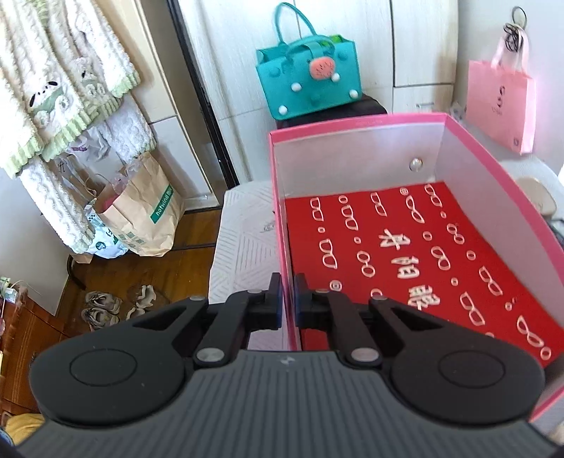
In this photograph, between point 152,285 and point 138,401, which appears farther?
point 152,285

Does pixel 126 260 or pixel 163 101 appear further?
pixel 126 260

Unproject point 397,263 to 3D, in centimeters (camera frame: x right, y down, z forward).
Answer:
(9.7, 4.0, 21.4)

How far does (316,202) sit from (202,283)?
0.924 metres

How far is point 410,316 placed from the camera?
77 mm

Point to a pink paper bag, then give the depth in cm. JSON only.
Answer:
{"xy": [499, 102], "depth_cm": 62.9}

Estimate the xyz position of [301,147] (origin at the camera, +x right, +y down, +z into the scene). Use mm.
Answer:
(17, -73, 267)

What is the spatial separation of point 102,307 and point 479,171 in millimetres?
1353

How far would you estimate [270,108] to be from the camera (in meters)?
0.740

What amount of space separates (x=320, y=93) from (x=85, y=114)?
2.326 ft

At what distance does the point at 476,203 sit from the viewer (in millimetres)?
217

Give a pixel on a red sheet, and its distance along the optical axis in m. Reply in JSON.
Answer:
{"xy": [416, 254], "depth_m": 0.217}

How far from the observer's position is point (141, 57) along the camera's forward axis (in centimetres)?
75.1

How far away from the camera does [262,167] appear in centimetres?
111.3

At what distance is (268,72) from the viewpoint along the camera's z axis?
2.119 ft

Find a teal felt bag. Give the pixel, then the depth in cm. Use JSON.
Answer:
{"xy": [310, 74], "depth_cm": 66.3}

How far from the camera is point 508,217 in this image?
0.170 meters

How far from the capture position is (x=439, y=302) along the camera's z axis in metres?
0.173

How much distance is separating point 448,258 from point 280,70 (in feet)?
2.132

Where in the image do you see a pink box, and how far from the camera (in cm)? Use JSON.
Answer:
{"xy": [356, 124], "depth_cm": 25.6}
